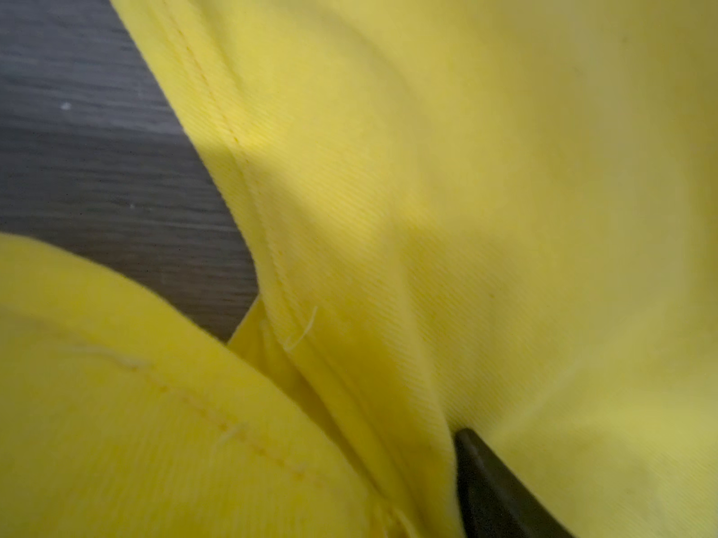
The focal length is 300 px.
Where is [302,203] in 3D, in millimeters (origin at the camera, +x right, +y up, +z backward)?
(-15, 16, -82)

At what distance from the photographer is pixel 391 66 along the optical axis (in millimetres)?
86

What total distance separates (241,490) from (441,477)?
0.051 m

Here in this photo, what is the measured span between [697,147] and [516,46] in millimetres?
65

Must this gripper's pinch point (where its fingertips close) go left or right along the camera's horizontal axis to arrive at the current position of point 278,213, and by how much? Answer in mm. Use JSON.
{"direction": "left", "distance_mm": 23}

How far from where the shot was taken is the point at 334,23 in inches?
3.30

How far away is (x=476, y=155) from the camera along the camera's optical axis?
0.090m

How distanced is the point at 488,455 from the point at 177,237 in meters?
0.108

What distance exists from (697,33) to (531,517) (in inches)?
5.40

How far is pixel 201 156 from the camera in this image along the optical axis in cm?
8.7

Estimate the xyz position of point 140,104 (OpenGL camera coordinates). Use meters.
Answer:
(-0.064, 0.045, -0.089)

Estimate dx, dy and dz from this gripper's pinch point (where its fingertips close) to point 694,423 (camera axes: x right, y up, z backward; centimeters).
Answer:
(11.3, 0.2, -0.7)

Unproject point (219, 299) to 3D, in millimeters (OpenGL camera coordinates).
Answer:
(-45, -9, -97)

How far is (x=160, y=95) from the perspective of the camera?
0.089 meters

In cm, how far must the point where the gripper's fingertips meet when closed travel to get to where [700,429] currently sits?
11.6

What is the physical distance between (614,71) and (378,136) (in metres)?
0.076

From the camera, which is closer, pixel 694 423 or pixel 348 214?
pixel 348 214

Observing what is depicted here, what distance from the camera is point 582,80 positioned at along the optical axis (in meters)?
0.091

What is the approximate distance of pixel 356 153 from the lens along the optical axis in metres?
0.082

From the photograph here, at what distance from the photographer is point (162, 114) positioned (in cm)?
9.0

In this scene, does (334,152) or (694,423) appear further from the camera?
(694,423)

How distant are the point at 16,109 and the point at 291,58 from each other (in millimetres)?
82

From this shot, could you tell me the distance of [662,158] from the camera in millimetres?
93
